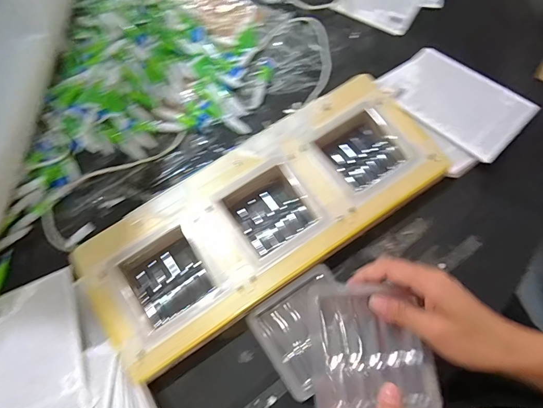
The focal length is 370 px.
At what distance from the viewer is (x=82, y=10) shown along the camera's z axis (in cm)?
56.2

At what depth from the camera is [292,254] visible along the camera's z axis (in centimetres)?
40.7

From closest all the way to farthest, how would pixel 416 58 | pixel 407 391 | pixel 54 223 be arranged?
pixel 407 391
pixel 54 223
pixel 416 58

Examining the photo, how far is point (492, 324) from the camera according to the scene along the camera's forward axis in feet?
0.933

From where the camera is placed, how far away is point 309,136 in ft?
1.491

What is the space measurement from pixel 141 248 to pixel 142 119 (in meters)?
0.187

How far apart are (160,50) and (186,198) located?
24.0 cm

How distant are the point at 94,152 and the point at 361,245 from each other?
1.213ft

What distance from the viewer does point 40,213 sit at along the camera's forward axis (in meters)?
0.463

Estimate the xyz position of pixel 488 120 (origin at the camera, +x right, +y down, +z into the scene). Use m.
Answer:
(0.279, -0.107, 0.465)

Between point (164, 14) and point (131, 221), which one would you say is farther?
point (164, 14)

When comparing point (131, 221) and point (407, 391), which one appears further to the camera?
point (131, 221)

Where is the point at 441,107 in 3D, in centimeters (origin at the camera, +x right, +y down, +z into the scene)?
(22.4, -12.7, 47.7)

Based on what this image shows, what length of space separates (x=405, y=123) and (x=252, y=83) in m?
0.216

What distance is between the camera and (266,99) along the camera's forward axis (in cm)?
51.6

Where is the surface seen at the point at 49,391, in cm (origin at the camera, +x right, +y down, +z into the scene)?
(-22.8, 19.2, 37.8)

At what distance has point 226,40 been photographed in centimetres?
53.6

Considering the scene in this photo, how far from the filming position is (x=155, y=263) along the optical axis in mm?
419

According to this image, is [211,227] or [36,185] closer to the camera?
[211,227]

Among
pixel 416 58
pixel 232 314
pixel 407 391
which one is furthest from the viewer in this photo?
pixel 416 58

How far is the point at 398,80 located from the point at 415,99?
42 mm

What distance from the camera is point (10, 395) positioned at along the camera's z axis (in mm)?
386

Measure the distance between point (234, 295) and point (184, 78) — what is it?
0.312 m
